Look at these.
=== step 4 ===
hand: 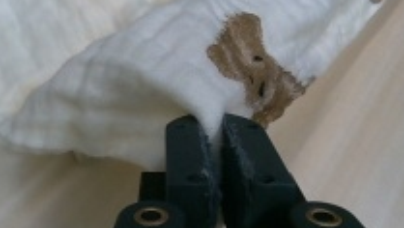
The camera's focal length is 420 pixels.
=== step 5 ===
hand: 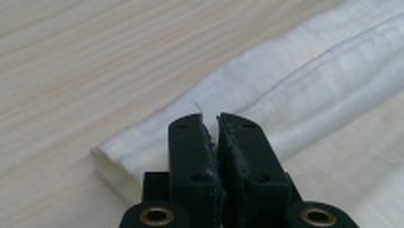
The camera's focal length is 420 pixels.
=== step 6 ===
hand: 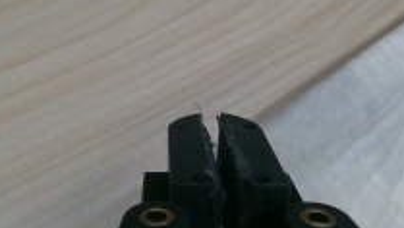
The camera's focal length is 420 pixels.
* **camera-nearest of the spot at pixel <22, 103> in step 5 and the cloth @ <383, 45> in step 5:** the cloth @ <383, 45> in step 5
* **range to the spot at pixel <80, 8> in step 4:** 0.19 m
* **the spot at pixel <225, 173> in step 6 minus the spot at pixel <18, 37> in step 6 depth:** -0.09 m
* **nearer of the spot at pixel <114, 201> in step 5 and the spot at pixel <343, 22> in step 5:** the spot at pixel <114, 201> in step 5
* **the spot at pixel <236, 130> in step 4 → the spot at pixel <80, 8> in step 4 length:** 0.13 m
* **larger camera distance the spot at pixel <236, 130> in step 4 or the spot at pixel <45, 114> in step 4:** the spot at pixel <45, 114> in step 4
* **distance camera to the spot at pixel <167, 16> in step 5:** 0.24 m
